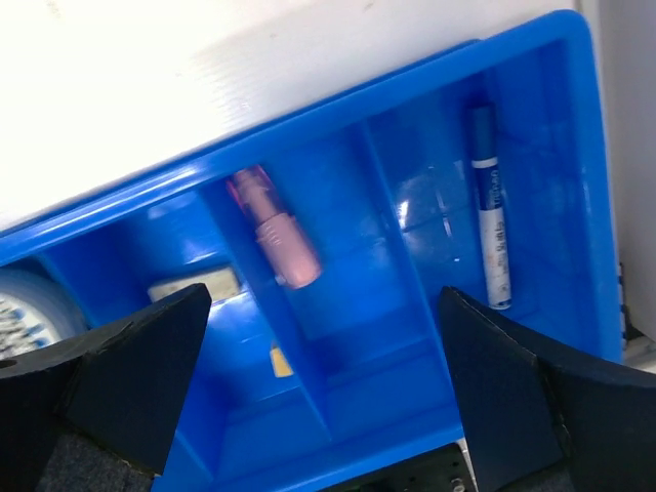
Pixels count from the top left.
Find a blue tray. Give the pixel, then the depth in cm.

(554, 123), 18.1 centimetres

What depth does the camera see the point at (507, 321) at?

10.6 centimetres

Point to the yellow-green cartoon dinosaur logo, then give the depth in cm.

No yellow-green cartoon dinosaur logo in view, so I can't say.

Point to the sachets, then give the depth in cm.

I don't see any sachets in this image.

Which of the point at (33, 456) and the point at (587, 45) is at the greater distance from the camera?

the point at (587, 45)

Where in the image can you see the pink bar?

(275, 228)

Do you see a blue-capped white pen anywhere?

yes

